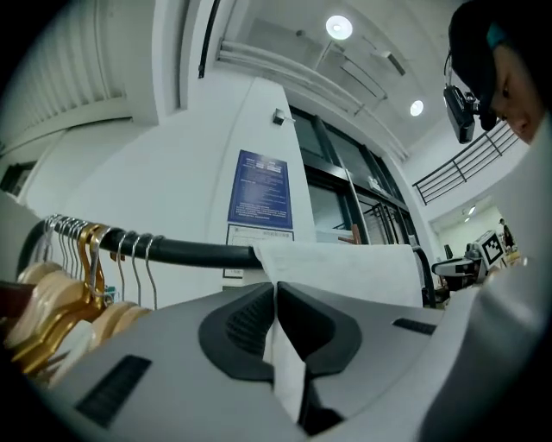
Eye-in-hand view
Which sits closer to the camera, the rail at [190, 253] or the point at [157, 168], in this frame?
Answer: rail at [190, 253]
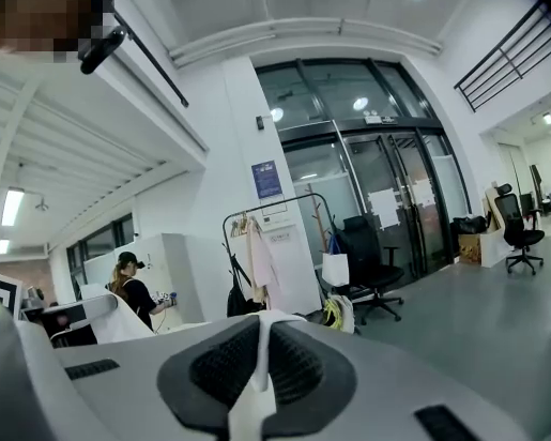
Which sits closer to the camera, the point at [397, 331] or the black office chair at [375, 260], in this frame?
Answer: point at [397, 331]
